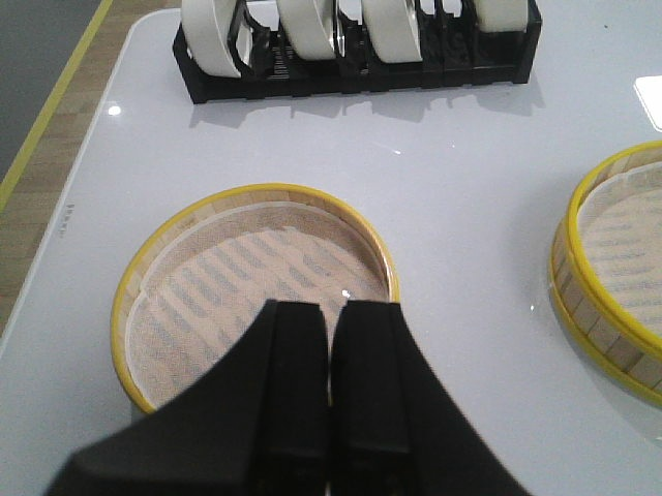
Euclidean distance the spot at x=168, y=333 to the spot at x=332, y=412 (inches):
14.5
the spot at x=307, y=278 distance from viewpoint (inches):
17.2
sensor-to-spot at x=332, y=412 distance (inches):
3.3
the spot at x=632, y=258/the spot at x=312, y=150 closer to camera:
spot at x=632, y=258
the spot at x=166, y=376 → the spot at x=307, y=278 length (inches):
5.3
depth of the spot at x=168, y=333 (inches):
16.5
